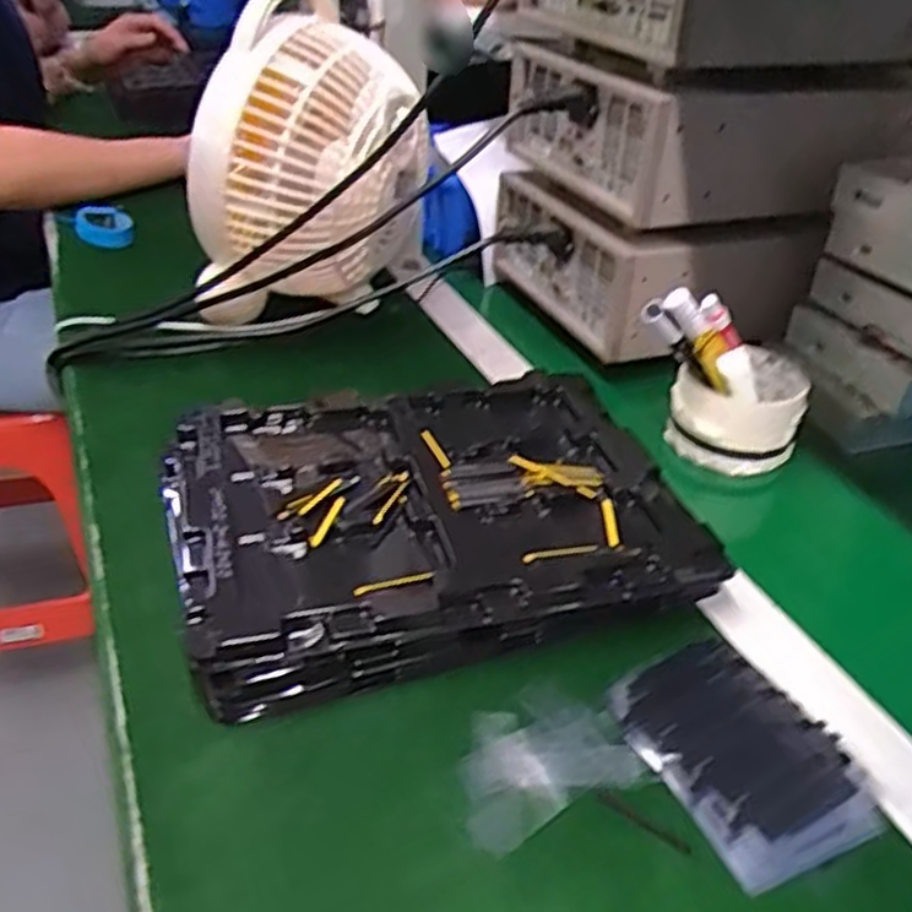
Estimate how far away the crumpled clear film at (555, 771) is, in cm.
38.0
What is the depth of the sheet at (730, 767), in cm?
38.9
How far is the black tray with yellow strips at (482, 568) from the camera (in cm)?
49.5
